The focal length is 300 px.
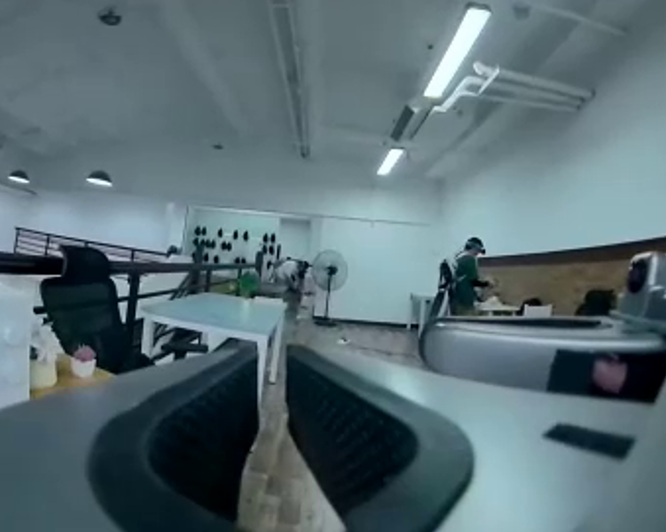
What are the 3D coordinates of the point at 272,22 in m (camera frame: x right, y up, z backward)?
(-0.441, 2.081, -1.968)

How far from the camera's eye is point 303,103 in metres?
3.273

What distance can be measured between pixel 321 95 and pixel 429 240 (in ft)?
10.881

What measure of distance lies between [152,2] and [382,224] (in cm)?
462.2

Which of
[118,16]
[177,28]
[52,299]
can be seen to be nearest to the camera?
[52,299]

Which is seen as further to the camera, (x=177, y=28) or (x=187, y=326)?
(x=177, y=28)

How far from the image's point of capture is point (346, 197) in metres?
5.095

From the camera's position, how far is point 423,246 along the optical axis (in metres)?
5.428

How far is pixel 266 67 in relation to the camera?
8.446 feet

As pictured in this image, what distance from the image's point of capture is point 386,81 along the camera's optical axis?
2.894m

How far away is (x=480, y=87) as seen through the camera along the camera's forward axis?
2280mm

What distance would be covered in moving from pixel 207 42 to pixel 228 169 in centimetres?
260.1

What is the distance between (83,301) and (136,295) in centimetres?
64.1

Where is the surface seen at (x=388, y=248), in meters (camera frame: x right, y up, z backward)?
(0.971, 0.298, -5.338)

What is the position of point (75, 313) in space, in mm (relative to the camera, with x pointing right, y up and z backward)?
(-1013, -246, -939)

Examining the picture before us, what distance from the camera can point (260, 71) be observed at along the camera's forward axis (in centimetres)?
263.8

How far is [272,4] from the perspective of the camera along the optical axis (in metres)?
1.769

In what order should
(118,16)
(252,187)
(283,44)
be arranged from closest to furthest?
1. (118,16)
2. (283,44)
3. (252,187)

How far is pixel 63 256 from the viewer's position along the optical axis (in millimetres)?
851

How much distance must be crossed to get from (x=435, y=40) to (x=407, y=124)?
0.951 meters

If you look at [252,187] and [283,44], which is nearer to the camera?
[283,44]

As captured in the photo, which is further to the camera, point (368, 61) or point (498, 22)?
point (368, 61)

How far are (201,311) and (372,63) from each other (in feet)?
9.203
